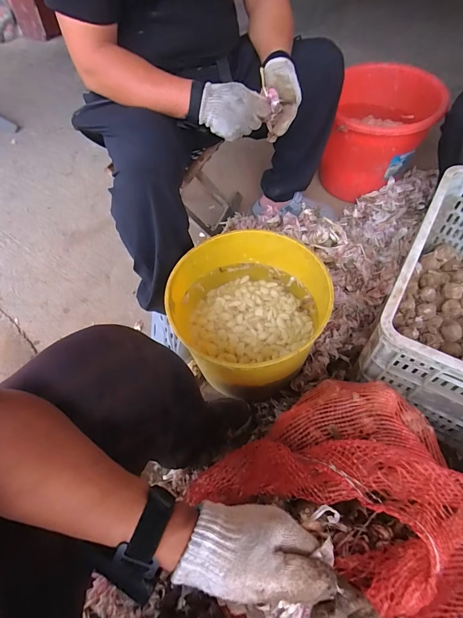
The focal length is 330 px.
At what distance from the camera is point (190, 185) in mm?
1180

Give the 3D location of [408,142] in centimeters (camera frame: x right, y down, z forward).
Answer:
(49.2, -46.5, 90.8)

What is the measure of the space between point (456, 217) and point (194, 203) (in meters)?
0.804

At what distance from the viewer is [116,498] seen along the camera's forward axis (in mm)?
257

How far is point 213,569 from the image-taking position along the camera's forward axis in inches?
9.43

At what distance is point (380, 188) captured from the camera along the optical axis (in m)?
1.053

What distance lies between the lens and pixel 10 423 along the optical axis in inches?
10.16

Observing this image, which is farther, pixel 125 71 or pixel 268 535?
pixel 125 71

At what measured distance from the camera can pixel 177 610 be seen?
50.8 cm

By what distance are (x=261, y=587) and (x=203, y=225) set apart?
0.957m

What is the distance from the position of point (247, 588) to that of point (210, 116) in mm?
716

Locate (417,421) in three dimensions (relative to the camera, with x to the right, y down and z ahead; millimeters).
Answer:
(283, 172, 496)

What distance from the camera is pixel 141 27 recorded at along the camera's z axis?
0.633 metres

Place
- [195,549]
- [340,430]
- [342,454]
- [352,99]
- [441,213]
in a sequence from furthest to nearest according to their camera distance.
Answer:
[352,99], [441,213], [340,430], [342,454], [195,549]

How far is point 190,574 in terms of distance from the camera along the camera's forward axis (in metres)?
0.242

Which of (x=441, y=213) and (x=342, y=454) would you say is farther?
(x=441, y=213)

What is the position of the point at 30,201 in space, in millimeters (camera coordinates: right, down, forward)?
(-776, -416, 1258)

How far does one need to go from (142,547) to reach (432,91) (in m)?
1.311

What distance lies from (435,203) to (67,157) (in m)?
1.397

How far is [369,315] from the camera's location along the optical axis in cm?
82.7

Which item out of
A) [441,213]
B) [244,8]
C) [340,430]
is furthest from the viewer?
[441,213]

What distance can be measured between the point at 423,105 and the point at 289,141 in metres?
0.485

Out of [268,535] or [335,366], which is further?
[335,366]
